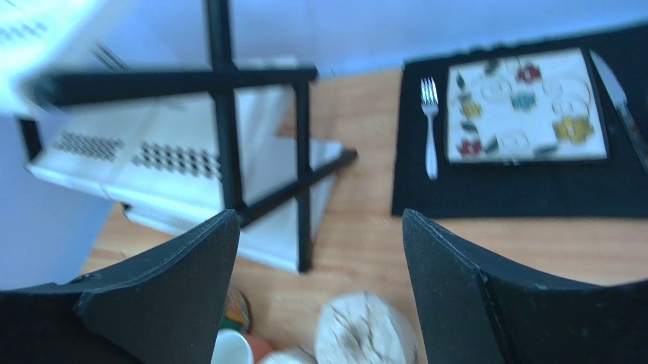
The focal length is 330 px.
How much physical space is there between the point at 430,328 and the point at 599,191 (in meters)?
0.464

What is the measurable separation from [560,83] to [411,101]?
23.6 cm

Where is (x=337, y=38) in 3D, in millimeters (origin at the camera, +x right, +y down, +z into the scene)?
(38, -303, 692)

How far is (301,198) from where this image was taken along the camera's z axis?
18.87 inches

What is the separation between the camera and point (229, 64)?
1.028 feet

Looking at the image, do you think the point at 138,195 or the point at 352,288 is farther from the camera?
the point at 352,288

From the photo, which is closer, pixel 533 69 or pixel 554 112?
pixel 554 112

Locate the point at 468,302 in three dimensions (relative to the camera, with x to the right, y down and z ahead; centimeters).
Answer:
(3.7, 3.0, 8.0)

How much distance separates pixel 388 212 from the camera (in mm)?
536

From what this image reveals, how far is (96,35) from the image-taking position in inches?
9.18

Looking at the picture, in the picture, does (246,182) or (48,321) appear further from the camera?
(246,182)

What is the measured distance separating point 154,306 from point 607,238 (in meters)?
0.525

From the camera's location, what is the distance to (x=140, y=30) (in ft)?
2.509

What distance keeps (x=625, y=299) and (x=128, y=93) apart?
0.860 ft

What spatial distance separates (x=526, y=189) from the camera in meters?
0.464

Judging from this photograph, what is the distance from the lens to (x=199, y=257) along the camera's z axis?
0.105 metres

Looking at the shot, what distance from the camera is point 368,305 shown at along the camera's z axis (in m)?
0.364

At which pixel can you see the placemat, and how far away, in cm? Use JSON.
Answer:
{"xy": [494, 189], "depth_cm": 48.1}
